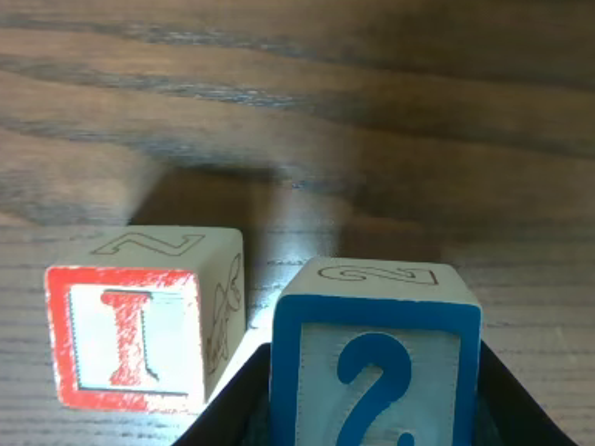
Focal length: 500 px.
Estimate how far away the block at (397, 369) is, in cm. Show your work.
True span ~ 3.0 cm
Endpoints: (273, 366), (477, 372)
Span in pixels = sqrt((477 - 273)**2 + (372 - 366)**2) = 204 px
Depth = focal length * true span / span in pixels = 500 * 3.0 / 204 = 7.4 cm
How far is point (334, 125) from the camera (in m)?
0.116
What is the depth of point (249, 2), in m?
0.112
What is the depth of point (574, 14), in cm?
10.9
